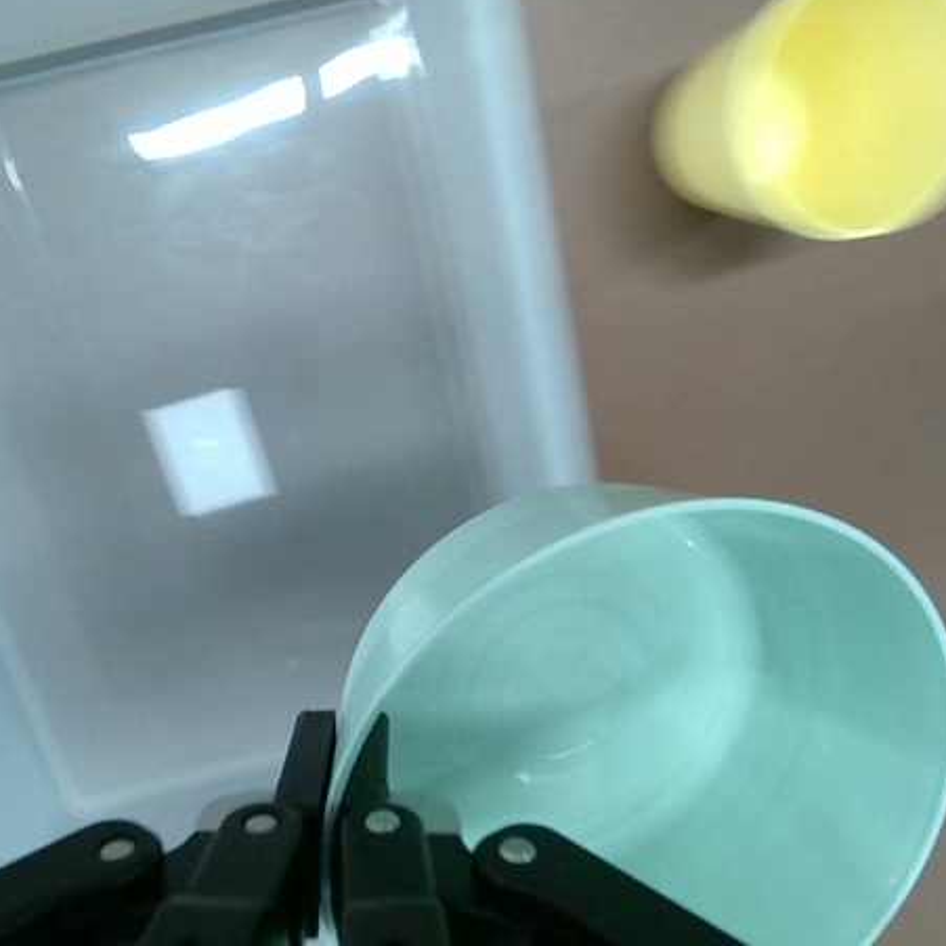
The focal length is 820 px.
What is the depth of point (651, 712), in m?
0.192
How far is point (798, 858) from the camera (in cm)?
16.9
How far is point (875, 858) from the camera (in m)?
0.157
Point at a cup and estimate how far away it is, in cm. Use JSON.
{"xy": [850, 112], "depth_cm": 28.4}
